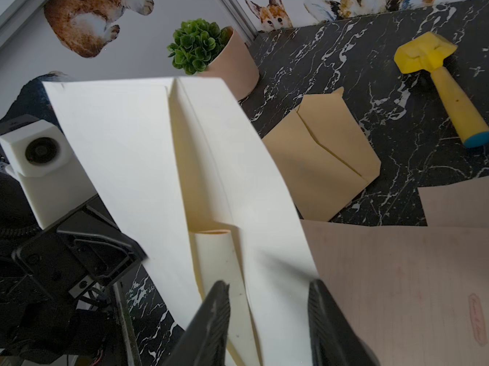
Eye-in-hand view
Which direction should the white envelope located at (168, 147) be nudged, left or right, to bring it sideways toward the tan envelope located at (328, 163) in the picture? right
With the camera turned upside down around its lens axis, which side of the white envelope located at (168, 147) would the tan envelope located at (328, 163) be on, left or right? left
